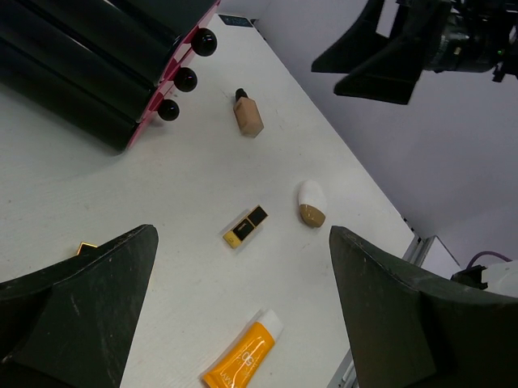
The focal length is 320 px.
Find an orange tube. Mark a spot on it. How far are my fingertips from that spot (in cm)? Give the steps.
Where the fingertips would meet: at (241, 232), depth ≈ 14.9 cm
Orange tube: at (232, 372), depth ≈ 33.9 cm
Ahead = object depth - fingertip depth = 33.9 - 14.9 = 19.0 cm
Right of the fingertips ≈ -1.6 cm
Down from the fingertips ≈ 17.1 cm
Total distance = √(ahead² + right² + down²) = √(19.0² + (-1.6)² + 17.1²) = 25.6 cm
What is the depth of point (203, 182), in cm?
46.7
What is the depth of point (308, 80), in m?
0.846
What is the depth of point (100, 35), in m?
0.291
